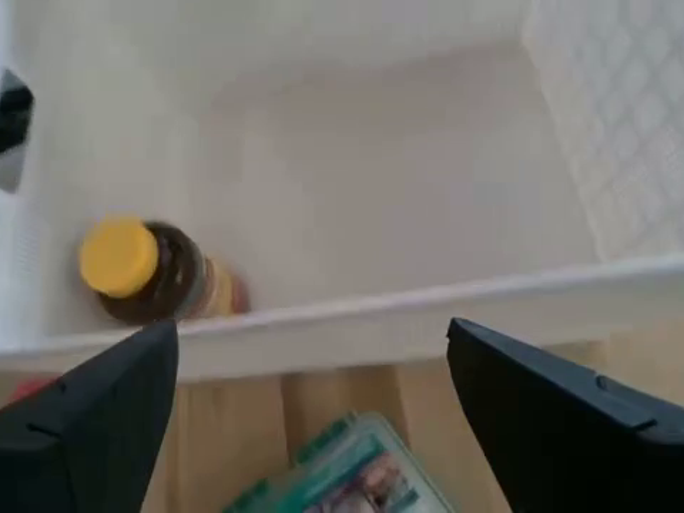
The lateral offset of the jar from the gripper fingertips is 8.6 cm left.
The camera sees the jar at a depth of 27.2 cm.
